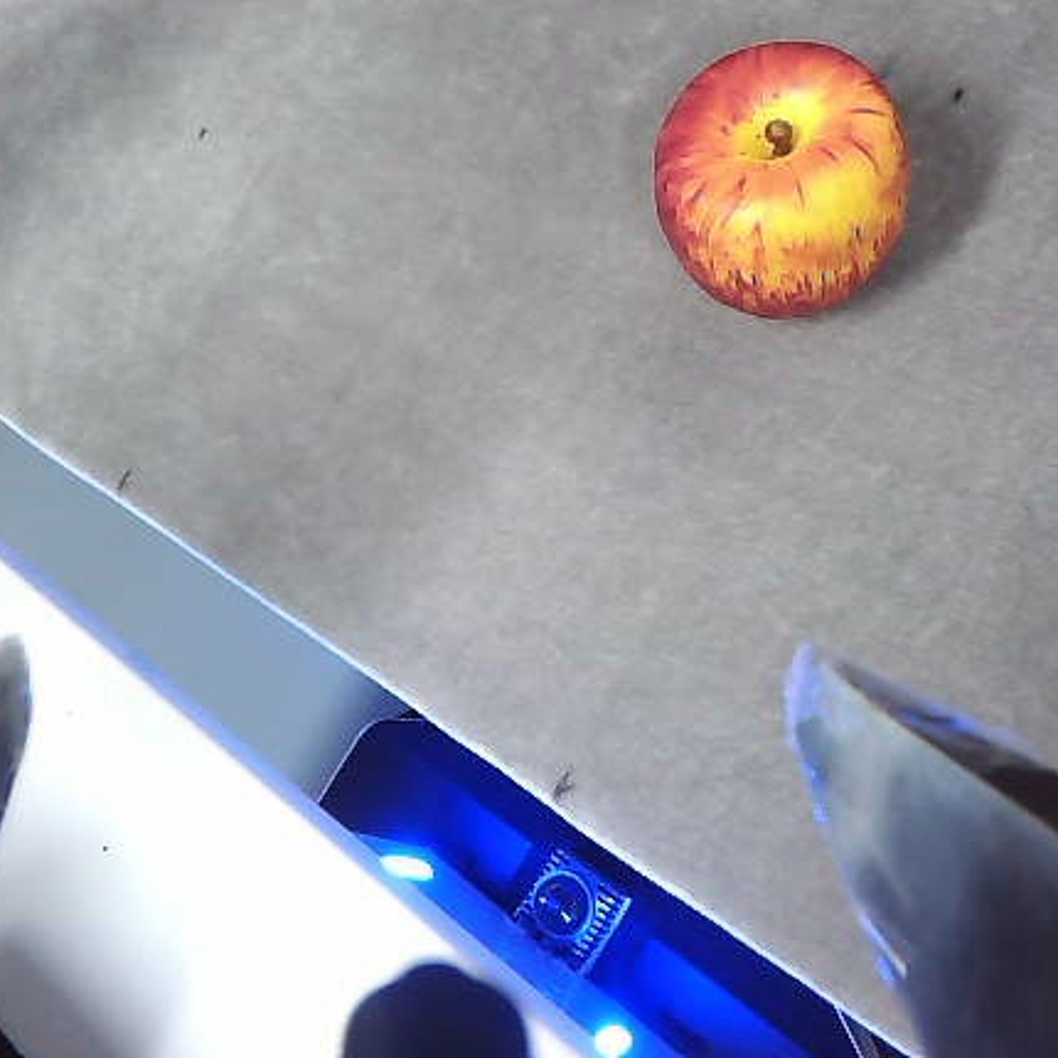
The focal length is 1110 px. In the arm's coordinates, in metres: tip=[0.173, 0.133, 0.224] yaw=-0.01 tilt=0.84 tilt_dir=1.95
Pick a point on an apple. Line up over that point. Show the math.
Apple: at (786, 180)
Spot straight below the gripper: (708, 821)
Error right in the picture ≈ 0.046 m
Error up in the picture ≈ 0.156 m
Picture right, in the arm's axes = (cos(yaw), sin(yaw)) = (cos(-0.01), sin(-0.01)) = (1.000, -0.010)
Picture up, in the arm's axes = (-sin(yaw), cos(yaw)) = (0.010, 1.000)
Move = error right × picture right + error up × picture up = 0.046 × (1.000, -0.010) + 0.156 × (0.010, 1.000) = (0.048, 0.156) m
Target = tip + move = (0.173, 0.133) + (0.048, 0.156) = (0.221, 0.289) m
Length of the move = √(0.048² + 0.156²) = 0.163 m
Lined up before moving (within 0.02 m)? 0.163 ≥ 0.02, so no
